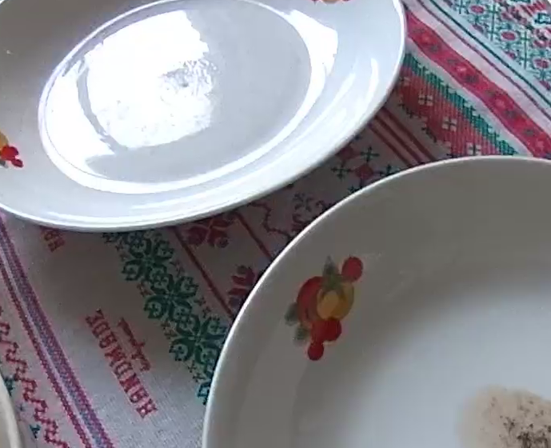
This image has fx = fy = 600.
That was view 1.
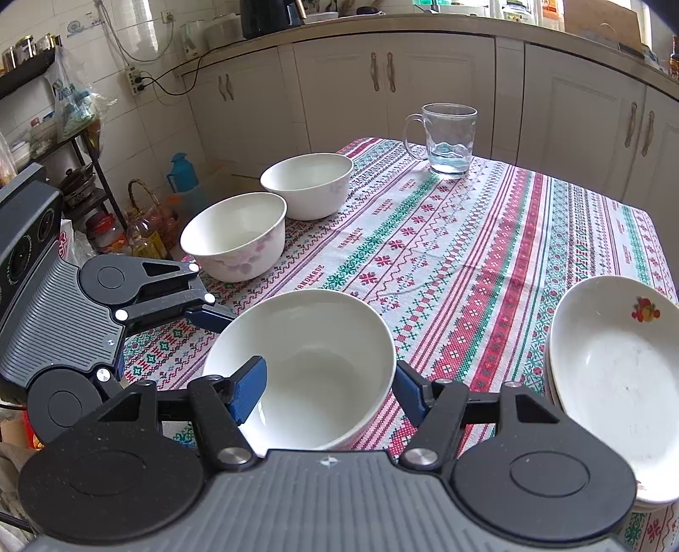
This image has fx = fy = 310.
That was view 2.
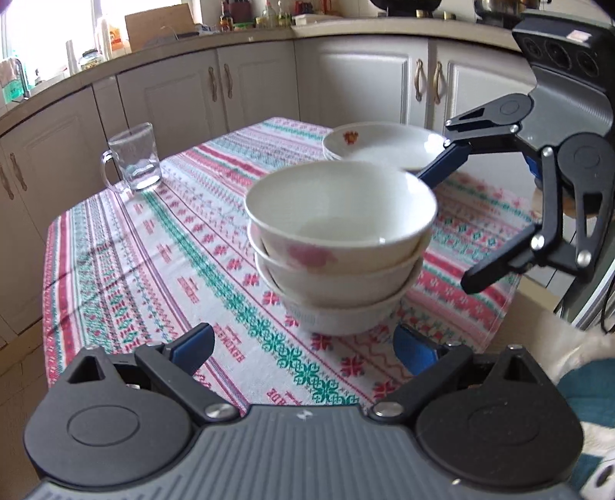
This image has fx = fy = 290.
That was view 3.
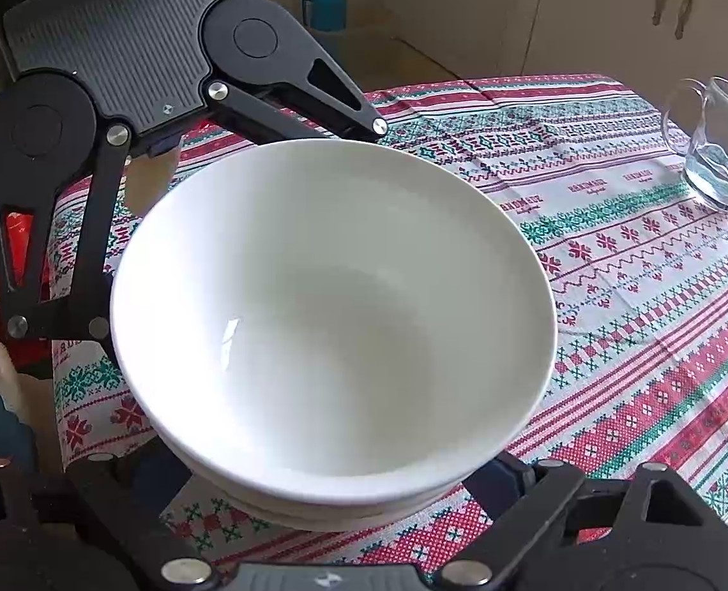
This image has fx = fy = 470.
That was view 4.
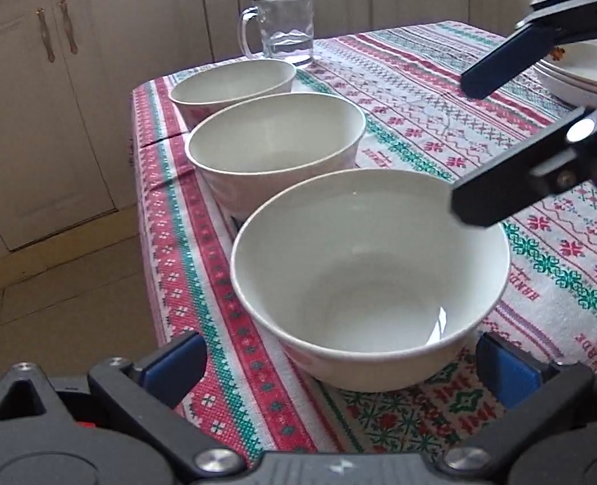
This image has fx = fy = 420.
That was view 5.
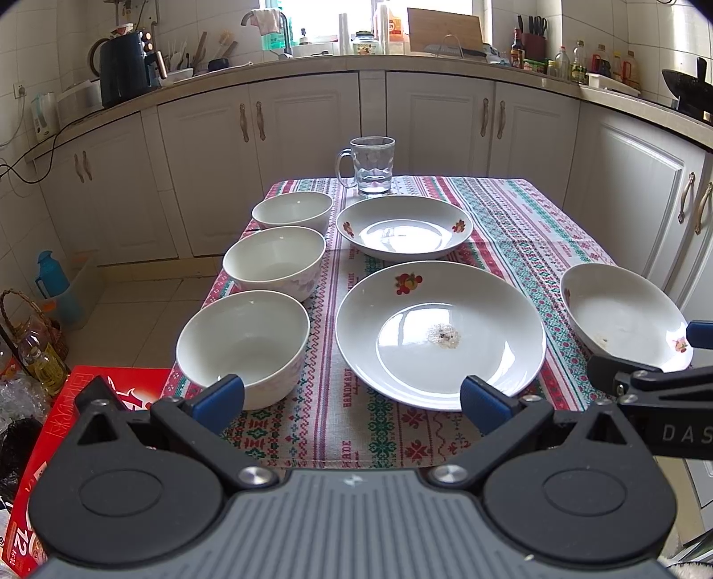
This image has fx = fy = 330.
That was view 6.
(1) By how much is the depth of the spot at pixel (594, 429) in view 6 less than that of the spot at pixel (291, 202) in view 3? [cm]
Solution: 12.5 centimetres
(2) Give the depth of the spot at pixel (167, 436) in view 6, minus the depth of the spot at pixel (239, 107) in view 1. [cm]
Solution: -15.7 centimetres
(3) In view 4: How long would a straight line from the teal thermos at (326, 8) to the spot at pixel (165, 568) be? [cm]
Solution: 169.5 centimetres
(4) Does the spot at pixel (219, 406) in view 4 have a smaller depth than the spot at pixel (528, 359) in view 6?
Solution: Yes
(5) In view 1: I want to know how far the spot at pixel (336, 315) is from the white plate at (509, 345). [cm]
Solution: 5.7 centimetres
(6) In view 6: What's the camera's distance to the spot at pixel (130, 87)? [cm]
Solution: 87.0 centimetres
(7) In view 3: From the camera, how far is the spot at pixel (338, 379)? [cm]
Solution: 17.0 centimetres
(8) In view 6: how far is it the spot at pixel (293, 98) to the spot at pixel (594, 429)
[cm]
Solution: 116.0 centimetres
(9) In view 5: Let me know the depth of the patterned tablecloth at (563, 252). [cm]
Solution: 21.0 centimetres
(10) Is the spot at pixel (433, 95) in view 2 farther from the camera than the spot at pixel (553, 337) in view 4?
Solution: Yes
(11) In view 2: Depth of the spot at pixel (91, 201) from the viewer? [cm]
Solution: 107.2 centimetres
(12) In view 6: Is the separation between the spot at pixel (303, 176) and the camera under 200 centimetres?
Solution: Yes
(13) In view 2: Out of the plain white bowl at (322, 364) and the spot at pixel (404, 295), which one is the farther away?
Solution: The spot at pixel (404, 295)
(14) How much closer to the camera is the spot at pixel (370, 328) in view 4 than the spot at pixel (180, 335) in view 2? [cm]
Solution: 12.2 centimetres
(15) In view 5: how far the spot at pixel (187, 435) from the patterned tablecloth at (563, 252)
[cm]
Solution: 22.5 centimetres
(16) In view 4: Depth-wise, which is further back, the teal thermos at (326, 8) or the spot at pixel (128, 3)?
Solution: The teal thermos at (326, 8)
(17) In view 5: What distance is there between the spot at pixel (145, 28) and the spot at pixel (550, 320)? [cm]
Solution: 104.1 centimetres
